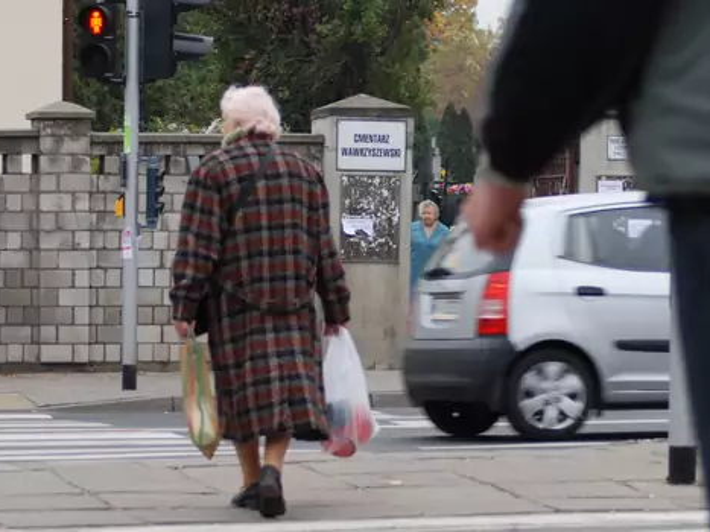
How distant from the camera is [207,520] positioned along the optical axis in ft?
23.4

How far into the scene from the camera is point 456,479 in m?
8.12

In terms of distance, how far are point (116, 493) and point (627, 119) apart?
5.45 m

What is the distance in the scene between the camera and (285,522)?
7088mm

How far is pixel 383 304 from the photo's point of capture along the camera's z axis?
18299mm

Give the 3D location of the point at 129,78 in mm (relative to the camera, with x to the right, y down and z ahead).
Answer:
(-1828, -1527, 15717)

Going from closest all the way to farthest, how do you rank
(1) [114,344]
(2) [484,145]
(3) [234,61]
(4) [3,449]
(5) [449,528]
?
(2) [484,145] → (5) [449,528] → (4) [3,449] → (1) [114,344] → (3) [234,61]

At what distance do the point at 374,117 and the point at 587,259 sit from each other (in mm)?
6731

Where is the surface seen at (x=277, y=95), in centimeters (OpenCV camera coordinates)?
(-149, -329, 3711)

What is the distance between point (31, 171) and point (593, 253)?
7.69 metres

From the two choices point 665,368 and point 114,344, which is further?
point 114,344

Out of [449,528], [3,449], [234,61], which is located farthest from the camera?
[234,61]

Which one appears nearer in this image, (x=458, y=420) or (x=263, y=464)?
(x=263, y=464)

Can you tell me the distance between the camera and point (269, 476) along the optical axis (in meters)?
7.16

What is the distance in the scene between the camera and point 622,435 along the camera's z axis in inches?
478

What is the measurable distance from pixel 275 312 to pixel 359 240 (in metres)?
10.9

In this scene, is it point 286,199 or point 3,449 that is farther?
point 3,449

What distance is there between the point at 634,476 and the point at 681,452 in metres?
0.44

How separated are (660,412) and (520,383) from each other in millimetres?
2309

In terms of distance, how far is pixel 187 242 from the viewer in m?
7.34

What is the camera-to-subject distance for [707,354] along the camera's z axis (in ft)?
7.85

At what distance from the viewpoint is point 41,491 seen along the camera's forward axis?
7777 millimetres

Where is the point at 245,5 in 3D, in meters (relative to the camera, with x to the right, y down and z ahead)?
(-2.10, -4.99, 36.94)
